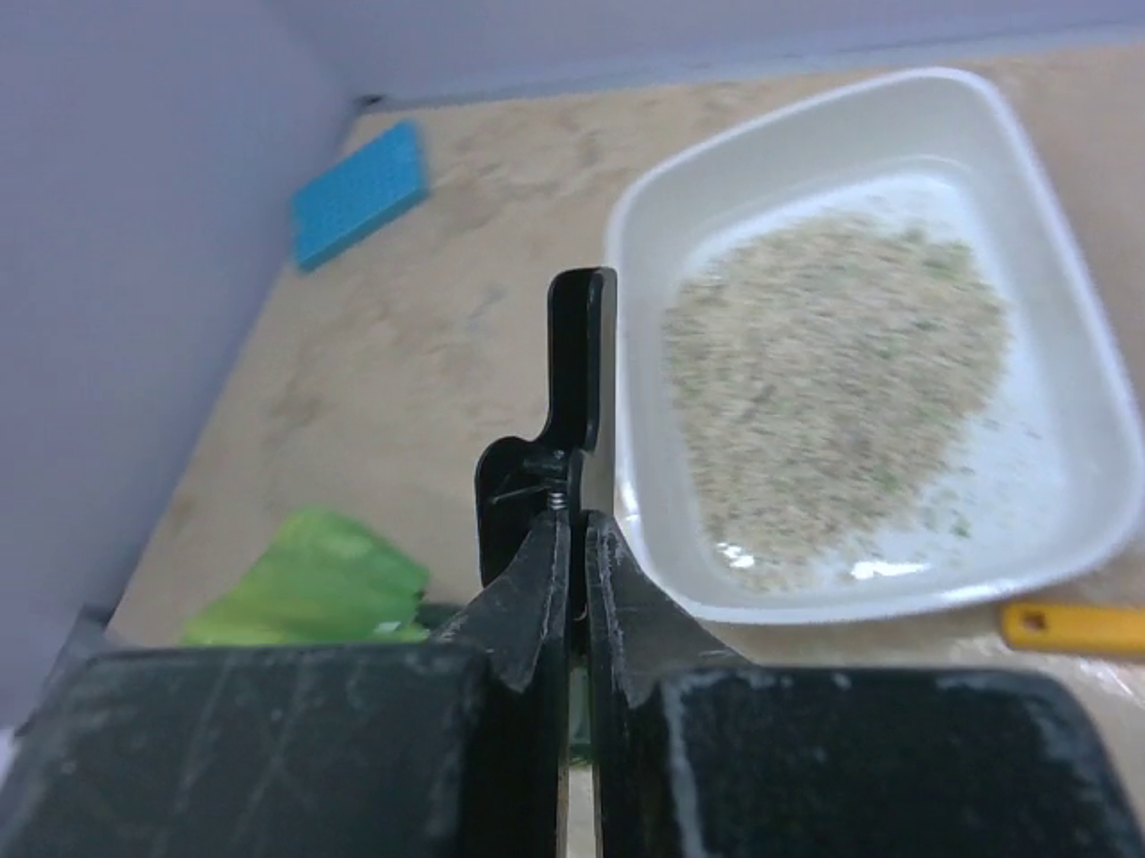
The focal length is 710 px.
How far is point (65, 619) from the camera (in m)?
0.774
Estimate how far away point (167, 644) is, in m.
0.719
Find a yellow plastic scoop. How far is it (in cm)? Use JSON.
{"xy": [1086, 630], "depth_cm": 36.0}
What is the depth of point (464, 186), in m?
0.769
